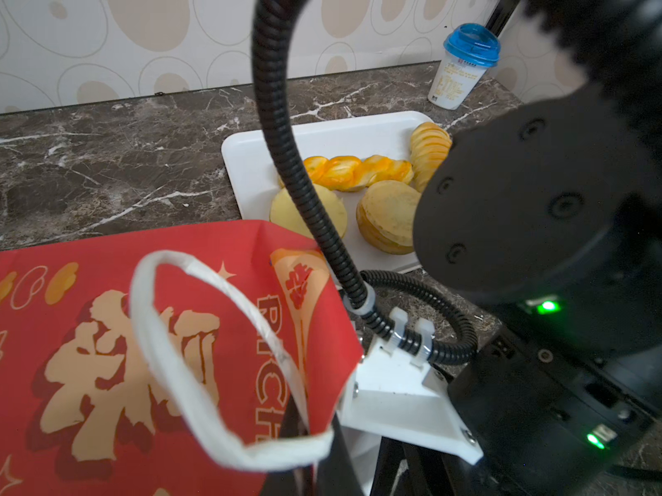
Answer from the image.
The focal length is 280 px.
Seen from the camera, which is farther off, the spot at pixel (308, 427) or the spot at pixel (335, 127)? The spot at pixel (335, 127)
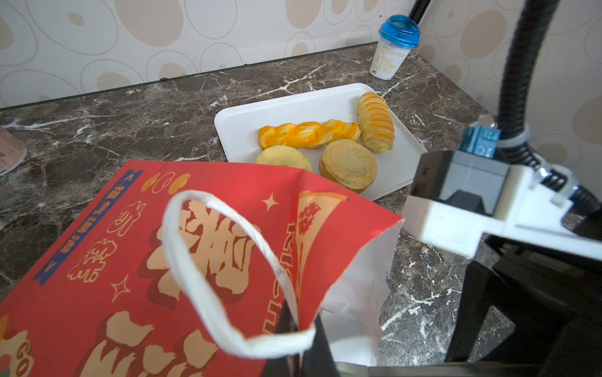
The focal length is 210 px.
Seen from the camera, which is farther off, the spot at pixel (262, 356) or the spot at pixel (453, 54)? The spot at pixel (453, 54)
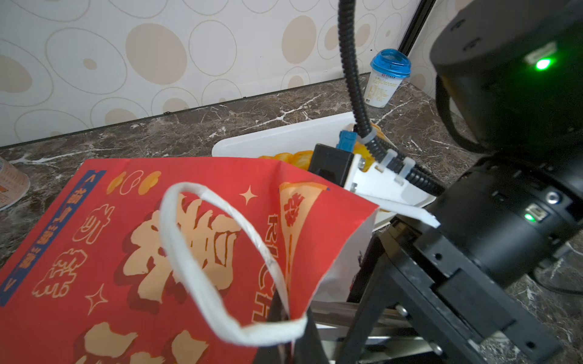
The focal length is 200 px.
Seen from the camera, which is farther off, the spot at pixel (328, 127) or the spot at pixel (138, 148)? The spot at pixel (328, 127)
